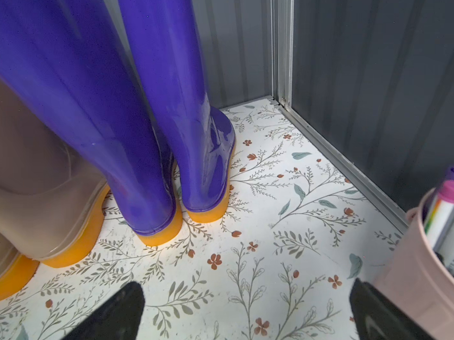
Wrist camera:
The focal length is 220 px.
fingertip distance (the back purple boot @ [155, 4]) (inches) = 5.9
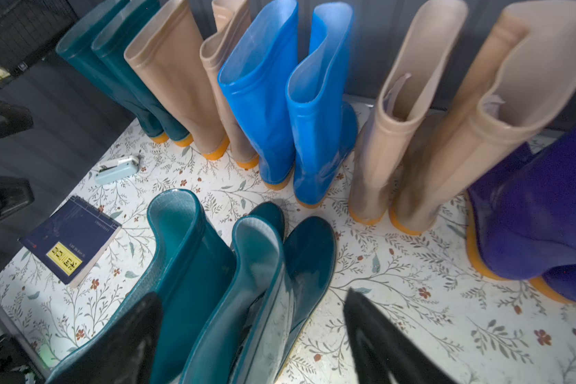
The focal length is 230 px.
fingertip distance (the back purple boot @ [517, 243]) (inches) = 14.0
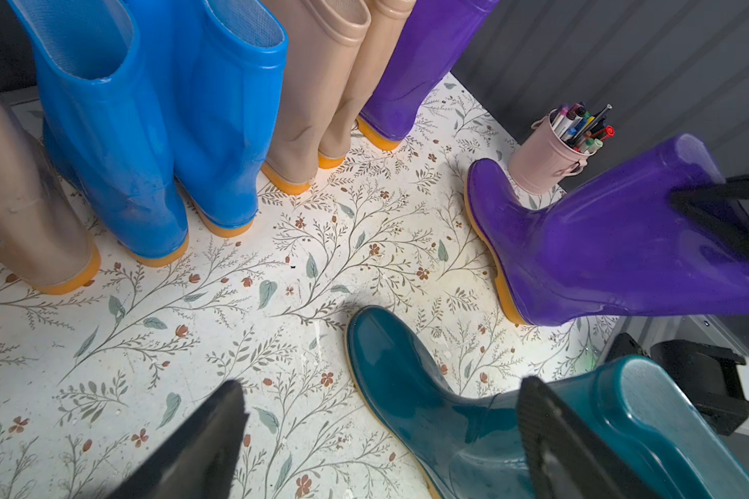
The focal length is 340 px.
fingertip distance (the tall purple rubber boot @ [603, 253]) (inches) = 14.6
